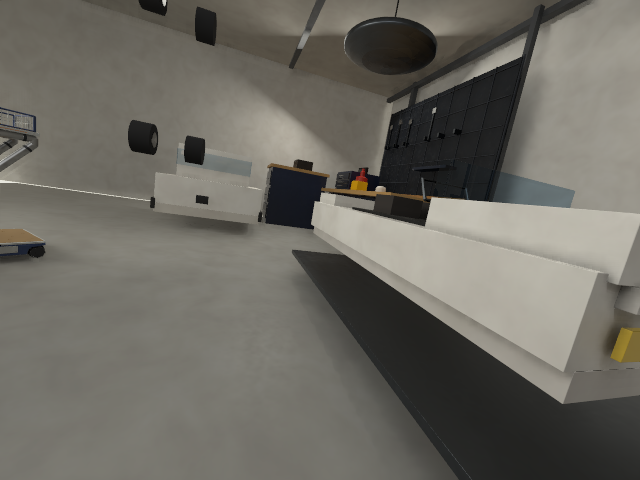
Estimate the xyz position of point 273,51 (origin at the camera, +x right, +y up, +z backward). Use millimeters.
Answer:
(-1167, 4732, -6728)

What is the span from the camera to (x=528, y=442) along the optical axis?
84.0 centimetres

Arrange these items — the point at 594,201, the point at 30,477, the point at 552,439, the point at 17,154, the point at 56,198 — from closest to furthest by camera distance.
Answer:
the point at 30,477 → the point at 552,439 → the point at 17,154 → the point at 594,201 → the point at 56,198

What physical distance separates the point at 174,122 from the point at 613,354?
27.364ft

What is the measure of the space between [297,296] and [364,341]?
3.521ft

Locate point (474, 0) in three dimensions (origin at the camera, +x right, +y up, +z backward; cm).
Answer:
(238.7, 370.0, -414.0)

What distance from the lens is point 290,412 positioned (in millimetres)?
1072

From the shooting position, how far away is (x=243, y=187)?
4.321 m

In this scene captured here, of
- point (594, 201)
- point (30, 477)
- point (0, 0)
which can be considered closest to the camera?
point (30, 477)

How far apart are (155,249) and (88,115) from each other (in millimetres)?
5928

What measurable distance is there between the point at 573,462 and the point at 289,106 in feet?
27.137

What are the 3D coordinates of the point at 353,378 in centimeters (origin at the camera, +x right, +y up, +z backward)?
(16.8, -69.5, -134.4)

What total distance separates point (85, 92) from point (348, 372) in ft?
27.972

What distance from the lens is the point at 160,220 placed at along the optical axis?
4.592 metres

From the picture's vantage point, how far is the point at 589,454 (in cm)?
83.3

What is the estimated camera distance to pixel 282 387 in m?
1.201

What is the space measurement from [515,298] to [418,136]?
5820mm

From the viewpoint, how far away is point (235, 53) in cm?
695.7

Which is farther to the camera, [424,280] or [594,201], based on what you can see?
[594,201]

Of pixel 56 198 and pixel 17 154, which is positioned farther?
pixel 56 198

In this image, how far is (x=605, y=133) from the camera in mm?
3266

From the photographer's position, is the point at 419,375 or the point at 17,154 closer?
the point at 419,375

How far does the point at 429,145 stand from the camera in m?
5.438
